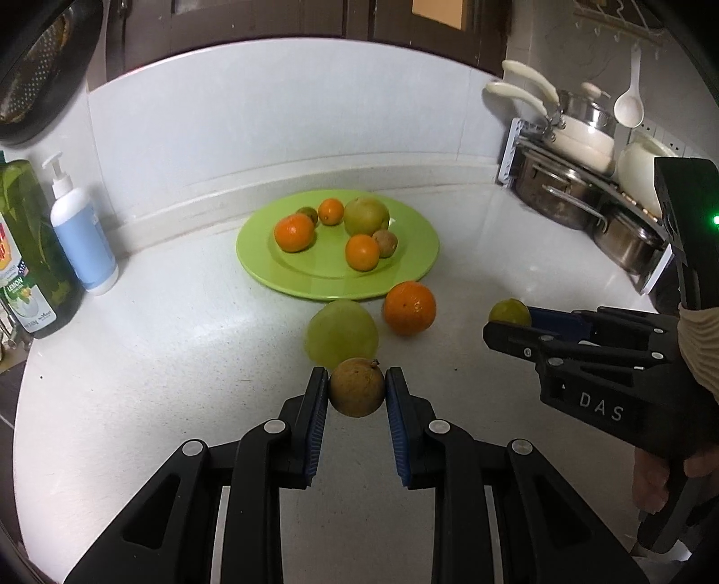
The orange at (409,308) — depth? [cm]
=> 20.0 centimetres
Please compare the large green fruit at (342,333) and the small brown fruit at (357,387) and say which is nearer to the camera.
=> the small brown fruit
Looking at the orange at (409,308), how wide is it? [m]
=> 0.042 metres
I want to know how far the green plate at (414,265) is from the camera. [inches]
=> 10.3 inches
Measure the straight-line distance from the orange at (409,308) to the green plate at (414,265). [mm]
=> 75 millimetres
